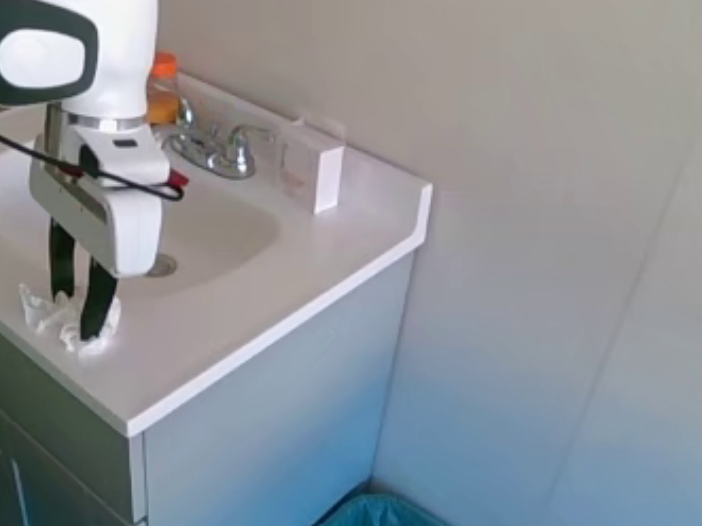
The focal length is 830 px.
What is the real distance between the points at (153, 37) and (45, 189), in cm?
19.8
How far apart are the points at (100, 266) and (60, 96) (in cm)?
16.1
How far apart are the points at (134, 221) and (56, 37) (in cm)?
16.0
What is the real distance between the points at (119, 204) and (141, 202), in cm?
2.0
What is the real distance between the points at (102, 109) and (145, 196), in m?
0.08
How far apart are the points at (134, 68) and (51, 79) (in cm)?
8.0
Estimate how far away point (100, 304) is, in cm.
77.9
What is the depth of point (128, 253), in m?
0.70
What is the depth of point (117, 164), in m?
0.68
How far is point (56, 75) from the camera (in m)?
0.65
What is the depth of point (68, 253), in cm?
82.7
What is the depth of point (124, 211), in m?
0.69
